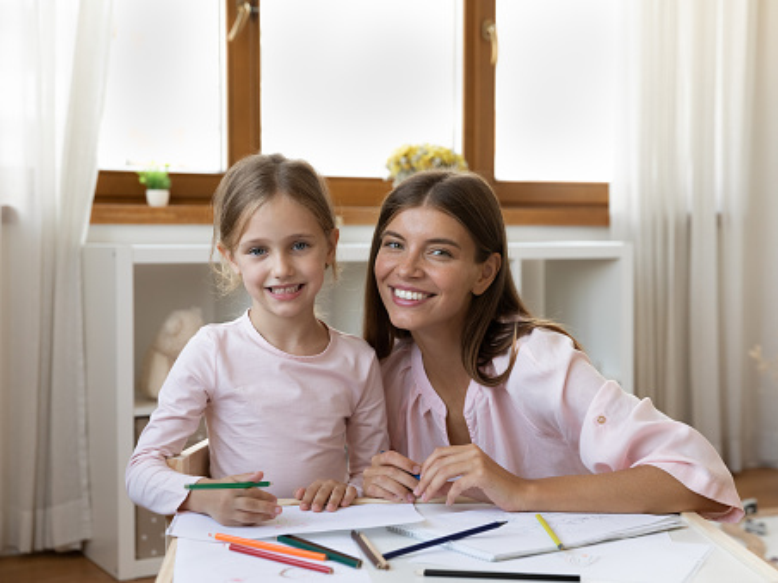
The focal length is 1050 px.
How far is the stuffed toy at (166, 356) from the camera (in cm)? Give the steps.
Edges: (197, 307), (143, 392)
True span across the view ≈ 26.5 cm
Span in pixels = √((197 − 143)² + (392 − 307)²) = 101 px
Distance from the camera = focal length × true span / span in pixels = 1050 × 26.5 / 101 = 275.5 cm
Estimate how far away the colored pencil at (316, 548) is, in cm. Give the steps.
Edges: (278, 536), (361, 565)
True span across the view ≈ 8.9 cm
Span in pixels = √((361 − 278)² + (565 − 536)²) = 88 px
Distance from the camera = focal length × true span / span in pixels = 1050 × 8.9 / 88 = 106.2 cm
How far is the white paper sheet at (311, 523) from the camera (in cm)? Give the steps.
Edges: (166, 530), (416, 512)
True span across the view ≈ 28.0 cm
Span in pixels = √((416 − 166)² + (530 − 512)²) = 251 px
Distance from the camera = focal length × true span / span in pixels = 1050 × 28.0 / 251 = 117.1 cm
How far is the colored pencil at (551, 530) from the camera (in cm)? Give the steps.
Edges: (537, 514), (563, 549)
True span across the view ≈ 4.7 cm
Span in pixels = √((563 − 537)² + (549 − 514)²) = 44 px
Distance from the camera = focal length × true span / span in pixels = 1050 × 4.7 / 44 = 112.2 cm
